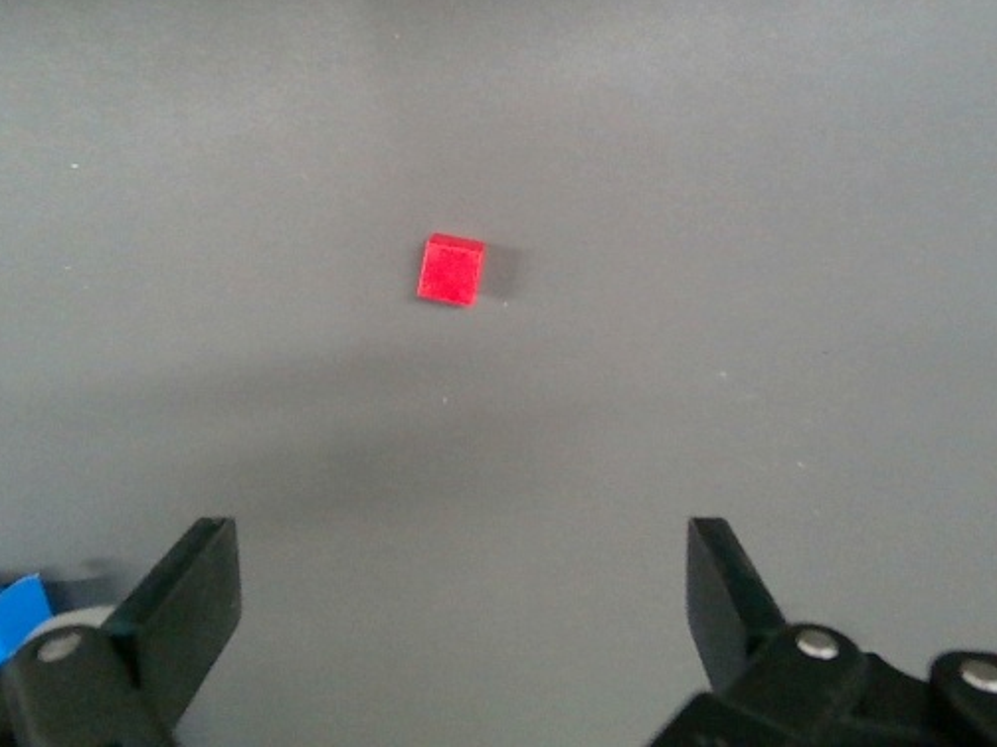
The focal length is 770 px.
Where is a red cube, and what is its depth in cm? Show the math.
Location: (450, 257)
Opposite edges: (445, 301), (456, 238)
Apparent size = √((456 - 445)² + (301 - 238)²) = 64 px
True size ≈ 4.1 cm
Distance from the camera = focal length × true size / apparent size = 770 × 4.1 / 64 = 49.3 cm
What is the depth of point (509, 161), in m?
0.497
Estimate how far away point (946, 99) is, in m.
0.480
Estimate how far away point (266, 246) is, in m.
0.515
